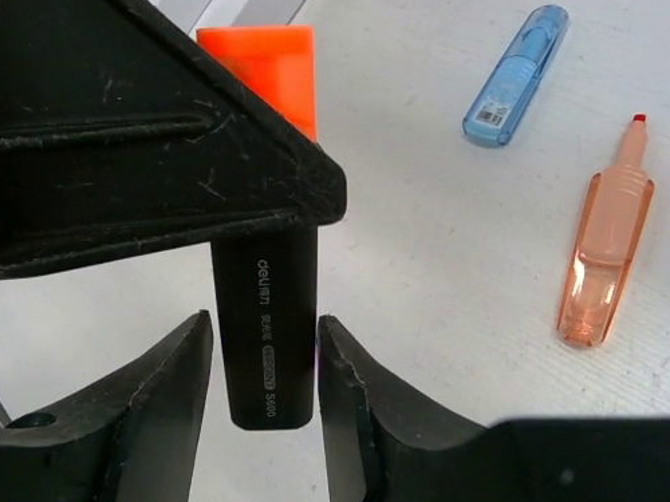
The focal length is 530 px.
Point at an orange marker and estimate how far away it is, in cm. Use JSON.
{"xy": [623, 188], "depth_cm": 24.3}
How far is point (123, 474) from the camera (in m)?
0.069
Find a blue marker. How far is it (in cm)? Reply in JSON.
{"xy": [495, 114], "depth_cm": 28.0}
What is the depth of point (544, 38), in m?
0.282
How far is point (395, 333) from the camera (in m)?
0.286
